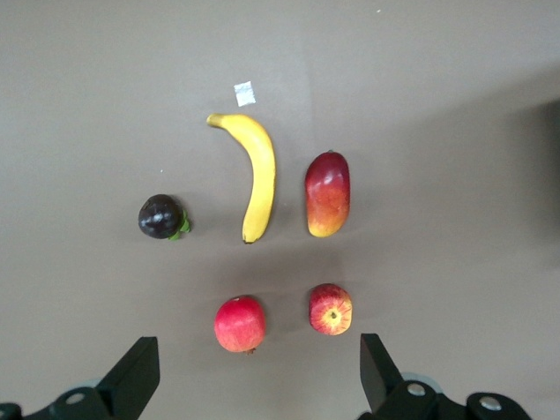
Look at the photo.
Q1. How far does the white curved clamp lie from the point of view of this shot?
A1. white curved clamp not visible

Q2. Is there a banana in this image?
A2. yes

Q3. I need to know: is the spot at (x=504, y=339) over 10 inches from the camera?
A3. yes

